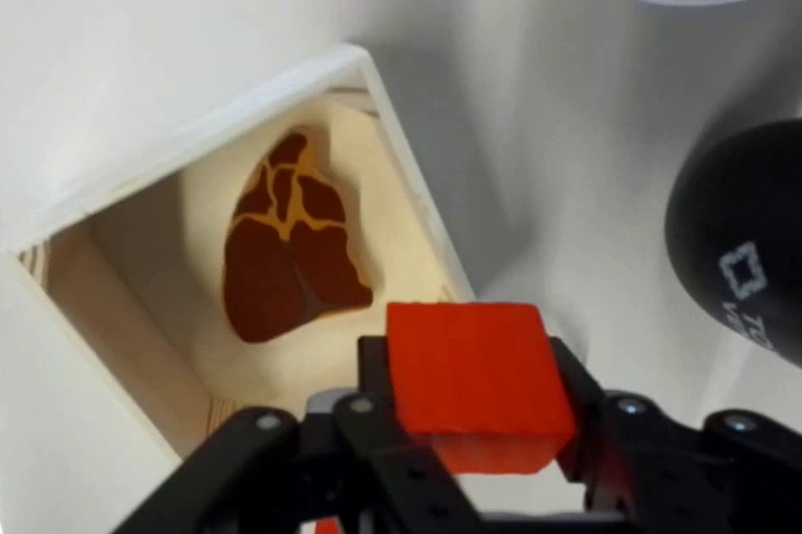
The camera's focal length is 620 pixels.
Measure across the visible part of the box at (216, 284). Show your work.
Real size ≈ 13.0 cm
Endpoints: (85, 355), (420, 174)
Size in the image = √((420 − 85)² + (355 − 174)²) = 381 px
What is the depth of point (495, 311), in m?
0.159
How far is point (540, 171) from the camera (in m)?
0.271
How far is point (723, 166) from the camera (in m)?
0.249
